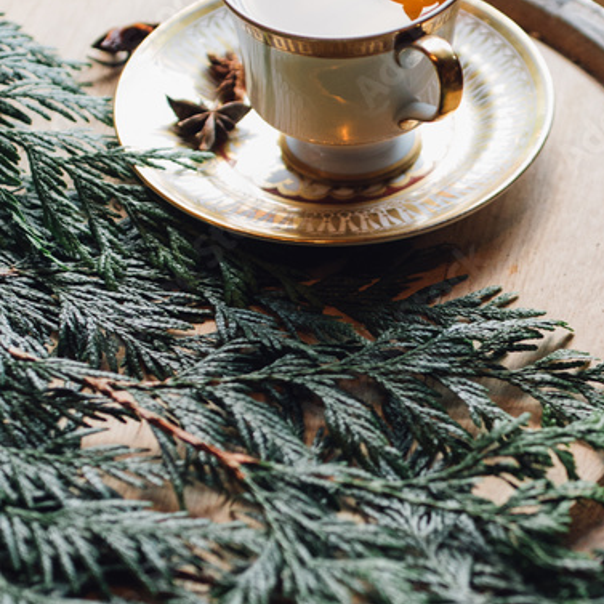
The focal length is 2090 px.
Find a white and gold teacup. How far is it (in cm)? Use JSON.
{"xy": [334, 61], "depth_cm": 69.2}
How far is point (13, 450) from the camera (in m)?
0.638
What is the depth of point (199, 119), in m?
0.740
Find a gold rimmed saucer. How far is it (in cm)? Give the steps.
Pixel: (314, 201)
Endpoints: (122, 140), (548, 133)
Size in the image = √((548 - 122)² + (140 - 133)²) = 426 px
Real size ≈ 15.0 cm
Distance from the camera = focal length × real size / size in the image = 2090 × 15.0 / 426 = 73.6 cm
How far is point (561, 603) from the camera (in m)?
0.616
